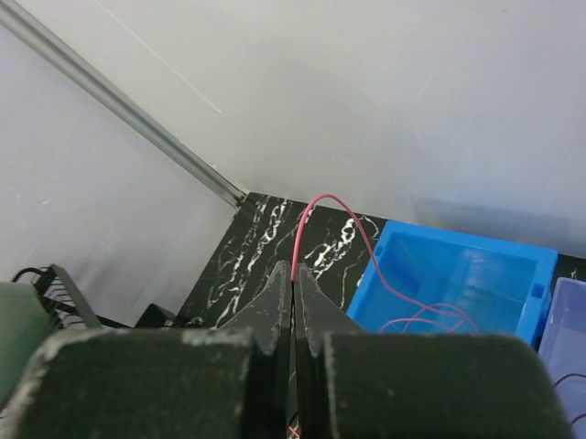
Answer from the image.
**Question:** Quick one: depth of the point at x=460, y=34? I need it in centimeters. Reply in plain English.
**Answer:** In this image, the depth of the point at x=460, y=34 is roughly 20.7 cm.

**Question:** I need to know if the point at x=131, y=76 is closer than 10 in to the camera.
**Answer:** no

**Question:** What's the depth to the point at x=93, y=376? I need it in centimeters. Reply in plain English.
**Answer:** The point at x=93, y=376 appears at a camera distance of 3.2 cm.

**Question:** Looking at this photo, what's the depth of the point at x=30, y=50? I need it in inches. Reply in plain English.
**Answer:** The point at x=30, y=50 appears at a camera distance of 19.6 in.

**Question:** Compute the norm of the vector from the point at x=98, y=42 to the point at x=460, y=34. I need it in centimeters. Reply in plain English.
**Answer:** The point at x=98, y=42 and the point at x=460, y=34 are 43.1 cm apart.

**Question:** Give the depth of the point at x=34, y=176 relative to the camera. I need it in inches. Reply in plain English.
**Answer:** The camera is separated from the point at x=34, y=176 by 20.9 in.

